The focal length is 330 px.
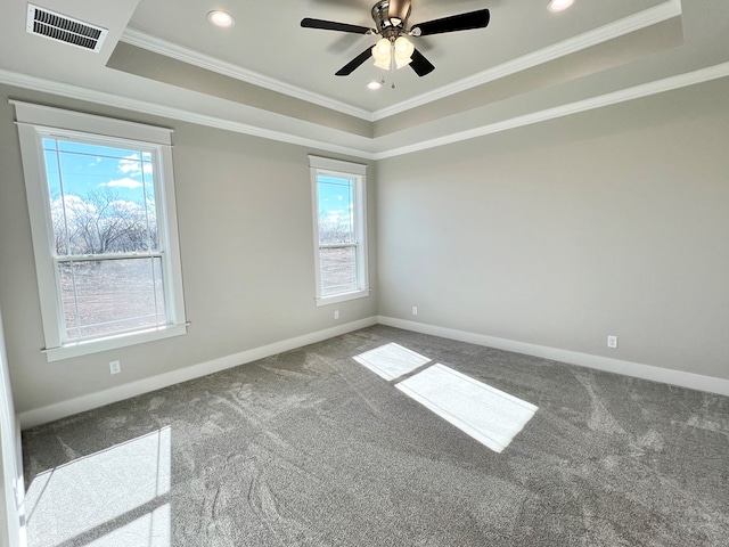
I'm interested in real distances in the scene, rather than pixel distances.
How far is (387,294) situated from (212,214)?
9.30ft

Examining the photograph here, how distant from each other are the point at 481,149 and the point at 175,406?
13.9 feet

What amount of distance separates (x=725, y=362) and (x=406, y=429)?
281cm

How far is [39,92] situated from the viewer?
2568 millimetres

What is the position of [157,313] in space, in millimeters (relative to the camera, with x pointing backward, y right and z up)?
(-3271, -2038, -399)

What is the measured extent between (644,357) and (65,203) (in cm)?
535

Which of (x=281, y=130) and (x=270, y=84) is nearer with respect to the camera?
(x=270, y=84)

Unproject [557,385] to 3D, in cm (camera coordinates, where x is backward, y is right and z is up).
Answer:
(-312, 181, -105)

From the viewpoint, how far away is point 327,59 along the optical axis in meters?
2.92

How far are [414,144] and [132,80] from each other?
3235mm

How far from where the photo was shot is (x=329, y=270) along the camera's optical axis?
481cm

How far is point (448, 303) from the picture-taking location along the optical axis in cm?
459

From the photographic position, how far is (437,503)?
1802 mm

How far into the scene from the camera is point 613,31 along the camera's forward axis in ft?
8.27

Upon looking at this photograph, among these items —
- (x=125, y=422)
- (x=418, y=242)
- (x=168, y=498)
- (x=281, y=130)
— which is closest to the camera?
(x=168, y=498)

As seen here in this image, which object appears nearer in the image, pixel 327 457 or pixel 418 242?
pixel 327 457

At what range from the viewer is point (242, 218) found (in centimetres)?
376

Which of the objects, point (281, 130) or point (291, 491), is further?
point (281, 130)

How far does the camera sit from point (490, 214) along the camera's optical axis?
4086 mm

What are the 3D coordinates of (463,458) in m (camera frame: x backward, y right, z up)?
(-2.16, 0.64, -1.21)

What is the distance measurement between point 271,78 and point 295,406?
307 cm

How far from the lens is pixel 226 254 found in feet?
12.0

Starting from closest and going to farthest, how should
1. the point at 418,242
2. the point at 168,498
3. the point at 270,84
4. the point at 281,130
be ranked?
the point at 168,498 < the point at 270,84 < the point at 281,130 < the point at 418,242
